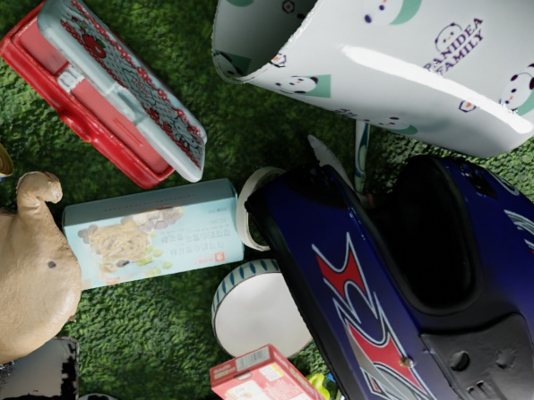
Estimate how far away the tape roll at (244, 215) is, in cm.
83.5
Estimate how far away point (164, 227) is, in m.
0.804
